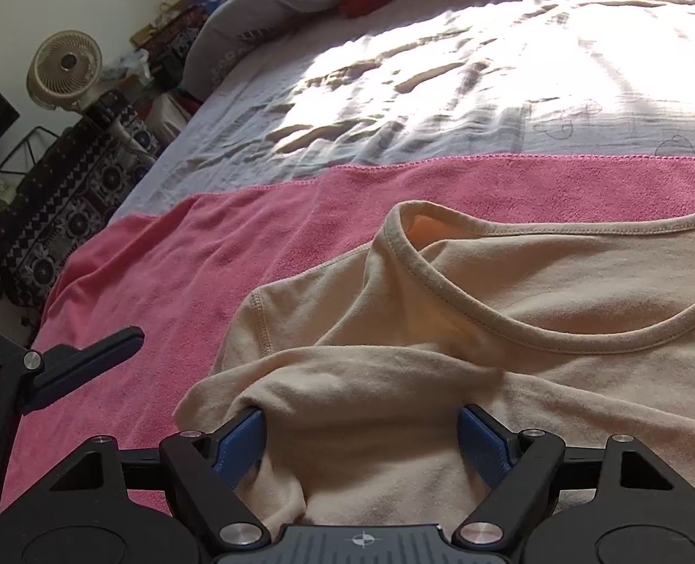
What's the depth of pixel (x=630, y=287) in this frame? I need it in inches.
Roughly 5.7 in

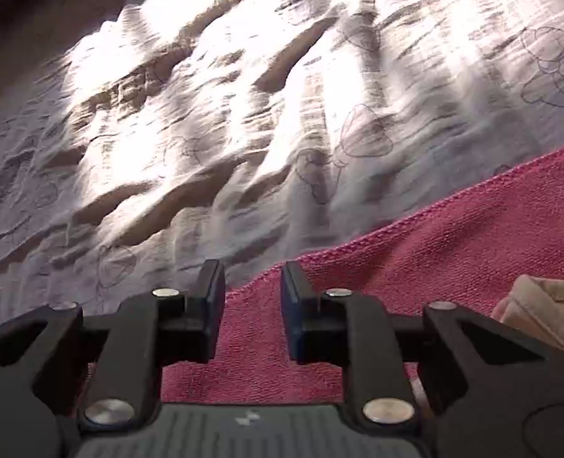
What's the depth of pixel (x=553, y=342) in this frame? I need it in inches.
Roughly 5.2 in

